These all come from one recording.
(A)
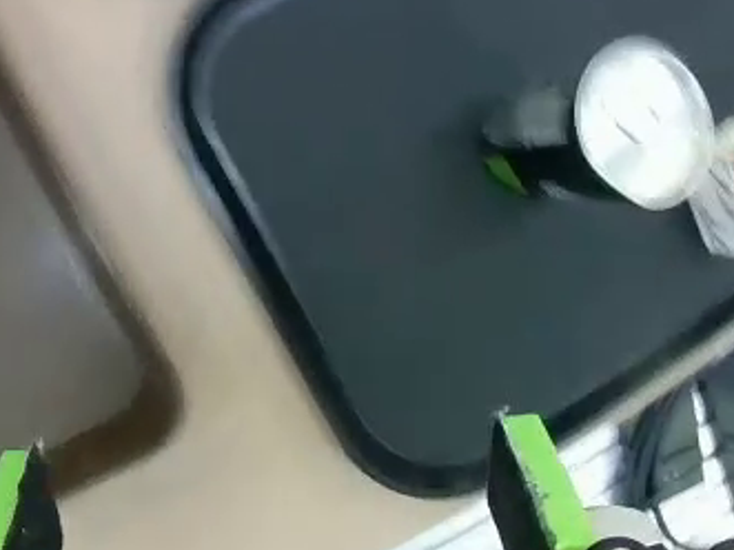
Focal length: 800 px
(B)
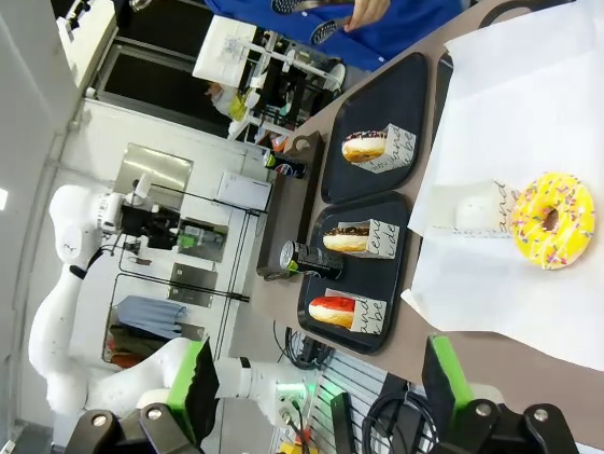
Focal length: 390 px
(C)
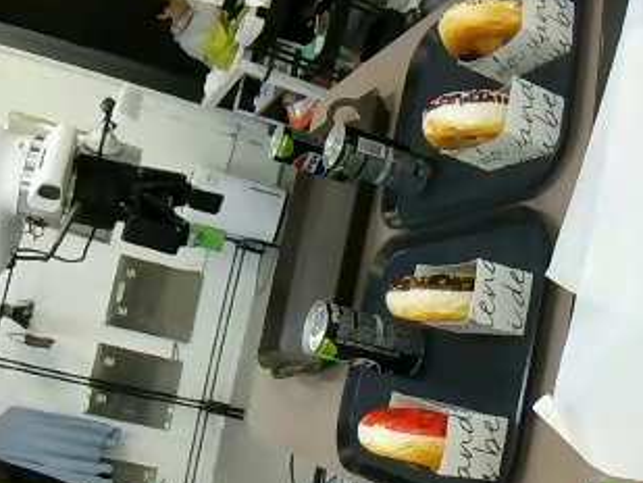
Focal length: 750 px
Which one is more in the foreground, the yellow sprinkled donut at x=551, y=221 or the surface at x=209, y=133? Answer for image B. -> yellow sprinkled donut at x=551, y=221
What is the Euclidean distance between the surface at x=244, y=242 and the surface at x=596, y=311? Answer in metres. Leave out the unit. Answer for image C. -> 4.111
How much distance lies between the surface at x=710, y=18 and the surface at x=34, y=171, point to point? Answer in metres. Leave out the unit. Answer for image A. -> 0.345
